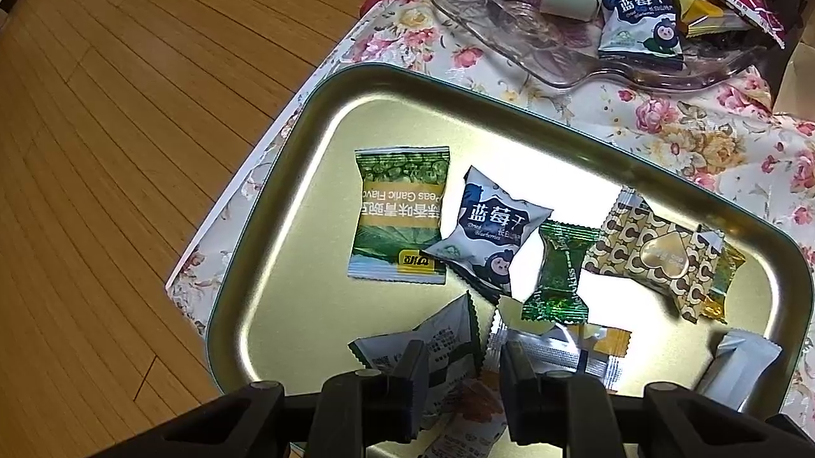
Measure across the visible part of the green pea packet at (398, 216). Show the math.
True size ≈ 7.1 cm
Edge pixels: (396, 281), (401, 147)
Size in the image = √((401 − 396)² + (281 − 147)²) = 134 px
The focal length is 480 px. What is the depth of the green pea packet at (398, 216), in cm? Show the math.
Distance from the camera = focal length × true size ÷ size in the image = 480 × 7.1 ÷ 134 = 25.4 cm
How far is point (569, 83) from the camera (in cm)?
23.4
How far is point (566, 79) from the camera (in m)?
0.235
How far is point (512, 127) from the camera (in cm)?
24.7
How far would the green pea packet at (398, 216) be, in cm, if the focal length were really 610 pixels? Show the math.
Distance from the camera = focal length × true size ÷ size in the image = 610 × 7.1 ÷ 134 = 32.3 cm
